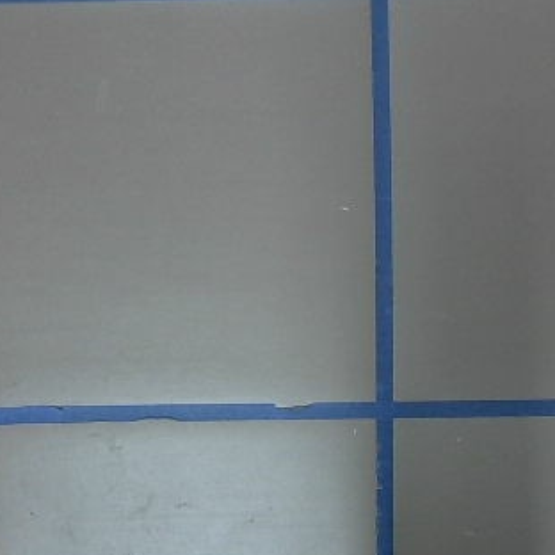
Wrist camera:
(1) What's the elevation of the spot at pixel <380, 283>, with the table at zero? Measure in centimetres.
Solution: 0.0 centimeters
